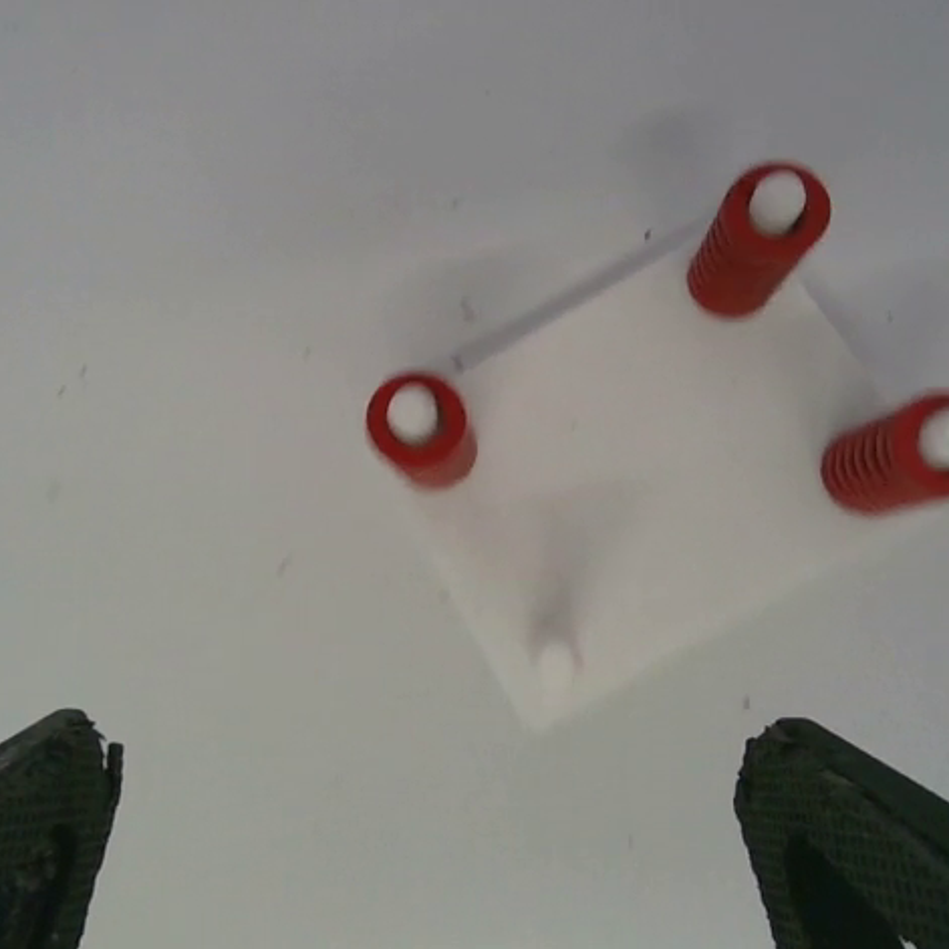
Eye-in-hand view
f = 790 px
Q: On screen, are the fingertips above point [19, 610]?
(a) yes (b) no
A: b
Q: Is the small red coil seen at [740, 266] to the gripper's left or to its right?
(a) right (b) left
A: a
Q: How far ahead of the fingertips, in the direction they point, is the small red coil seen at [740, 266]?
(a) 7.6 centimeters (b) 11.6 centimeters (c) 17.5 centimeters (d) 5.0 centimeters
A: c
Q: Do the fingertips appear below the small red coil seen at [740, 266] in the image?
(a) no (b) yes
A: b
